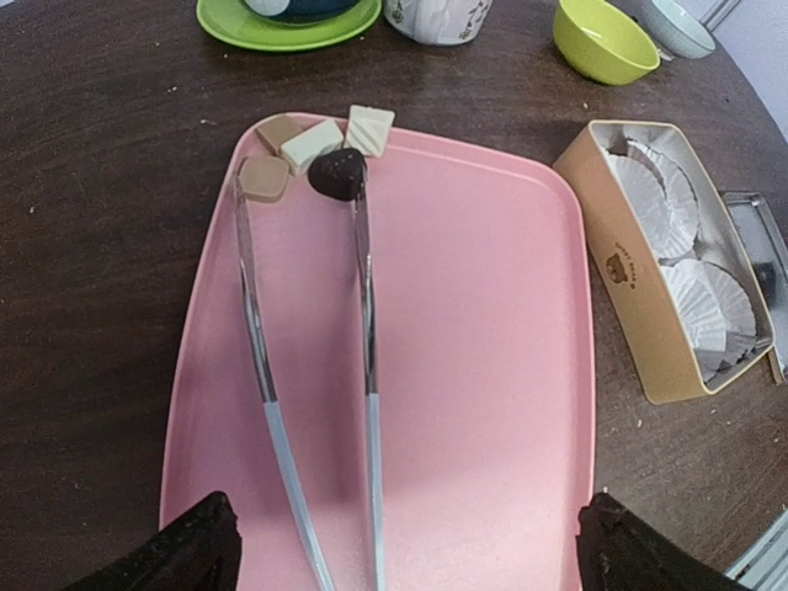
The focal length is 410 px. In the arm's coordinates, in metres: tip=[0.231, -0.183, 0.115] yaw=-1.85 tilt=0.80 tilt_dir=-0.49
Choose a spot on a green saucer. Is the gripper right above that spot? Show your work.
Green saucer: pixel (228, 21)
Spot straight below the gripper: (363, 487)
Offset right in the picture ~ -0.126 m
Offset up in the picture ~ 0.308 m
Picture right, in the arm's axes = (cos(yaw), sin(yaw)) = (cos(-1.85), sin(-1.85)) = (-0.276, -0.961)
Picture up, in the arm's axes = (-sin(yaw), cos(yaw)) = (0.961, -0.276)
Move = offset right * picture right + offset up * picture up = -0.126 * (-0.276, -0.961) + 0.308 * (0.961, -0.276) = (0.331, 0.036) m
New position = tip + move = (0.231, -0.183) + (0.331, 0.036) = (0.562, -0.147) m
Length of the move = sqrt(0.331**2 + 0.036**2) = 0.333 m
Lined up (within 0.02 m)? 0.333 >= 0.02, so no
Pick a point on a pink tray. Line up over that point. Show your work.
Pink tray: pixel (485, 345)
Spot straight below the gripper: (363, 487)
Offset right in the picture ~ 0.065 m
Offset up in the picture ~ 0.075 m
Picture right, in the arm's axes = (cos(yaw), sin(yaw)) = (cos(-1.85), sin(-1.85)) = (-0.276, -0.961)
Picture up, in the arm's axes = (-sin(yaw), cos(yaw)) = (0.961, -0.276)
Move = offset right * picture right + offset up * picture up = 0.065 * (-0.276, -0.961) + 0.075 * (0.961, -0.276) = (0.054, -0.083) m
New position = tip + move = (0.231, -0.183) + (0.054, -0.083) = (0.285, -0.266) m
Length of the move = sqrt(0.054**2 + (-0.083)**2) = 0.099 m
Already lined up (within 0.02 m)? 0.099 >= 0.02, so no
